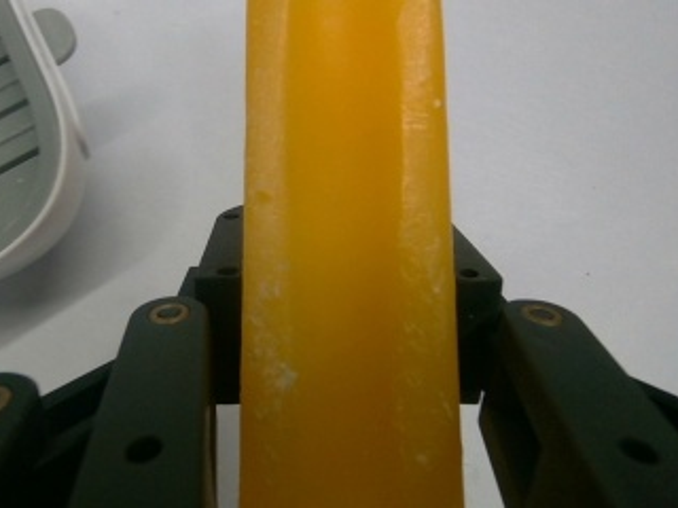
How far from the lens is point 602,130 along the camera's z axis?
0.824ft

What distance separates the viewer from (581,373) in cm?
6.7

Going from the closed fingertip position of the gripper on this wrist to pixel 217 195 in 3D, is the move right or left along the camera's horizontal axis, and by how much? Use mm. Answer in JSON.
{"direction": "left", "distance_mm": 51}

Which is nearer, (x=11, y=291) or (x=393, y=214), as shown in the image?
(x=393, y=214)

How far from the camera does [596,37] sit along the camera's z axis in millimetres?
263

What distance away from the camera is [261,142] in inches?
3.01

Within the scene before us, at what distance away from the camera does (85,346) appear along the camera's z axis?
162 millimetres

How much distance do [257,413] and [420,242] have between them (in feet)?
0.124

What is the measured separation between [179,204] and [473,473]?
16.2 cm

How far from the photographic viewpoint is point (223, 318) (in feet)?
0.272

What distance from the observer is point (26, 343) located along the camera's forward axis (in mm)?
157

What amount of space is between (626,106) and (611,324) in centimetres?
11.9

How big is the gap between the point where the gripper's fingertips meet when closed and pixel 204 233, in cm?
9.0

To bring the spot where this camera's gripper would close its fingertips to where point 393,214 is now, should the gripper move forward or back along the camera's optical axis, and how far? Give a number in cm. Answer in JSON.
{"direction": "back", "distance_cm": 3.6}

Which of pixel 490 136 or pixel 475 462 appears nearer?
pixel 475 462

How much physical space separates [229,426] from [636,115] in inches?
10.21

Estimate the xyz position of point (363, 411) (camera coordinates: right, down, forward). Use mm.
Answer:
(4, 24, 71)

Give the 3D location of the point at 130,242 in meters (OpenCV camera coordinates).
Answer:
(-0.082, -0.005, 0.174)

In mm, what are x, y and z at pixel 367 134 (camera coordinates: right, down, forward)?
(5, -20, 77)

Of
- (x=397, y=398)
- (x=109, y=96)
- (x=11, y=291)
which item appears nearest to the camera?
(x=397, y=398)

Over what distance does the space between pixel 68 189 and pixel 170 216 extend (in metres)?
0.053

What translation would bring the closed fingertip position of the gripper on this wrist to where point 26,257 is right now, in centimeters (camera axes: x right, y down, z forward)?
(-9.4, -0.1, 1.8)

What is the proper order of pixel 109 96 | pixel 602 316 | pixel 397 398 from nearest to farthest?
pixel 397 398 < pixel 109 96 < pixel 602 316

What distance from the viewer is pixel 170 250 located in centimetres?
17.8

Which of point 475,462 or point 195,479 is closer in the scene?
point 195,479

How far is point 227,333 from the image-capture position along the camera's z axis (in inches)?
3.28
